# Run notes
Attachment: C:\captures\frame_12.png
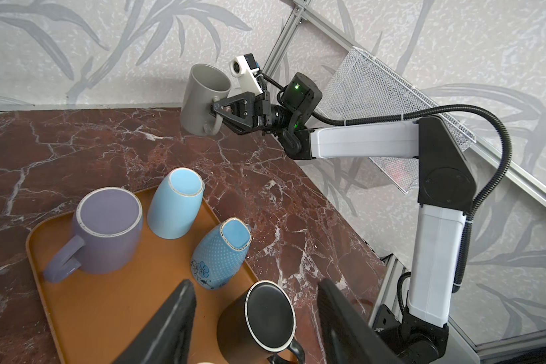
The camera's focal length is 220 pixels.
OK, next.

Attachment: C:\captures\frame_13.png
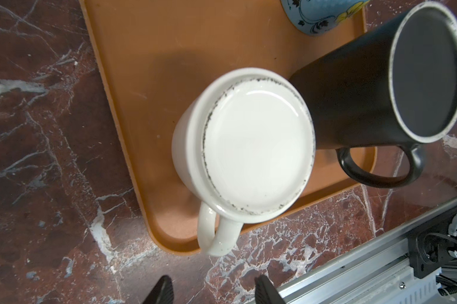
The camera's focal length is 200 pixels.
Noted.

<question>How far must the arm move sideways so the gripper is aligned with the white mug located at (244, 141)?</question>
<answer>Right 1.8 cm</answer>
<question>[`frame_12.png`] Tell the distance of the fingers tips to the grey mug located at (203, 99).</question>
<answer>38.4 cm</answer>
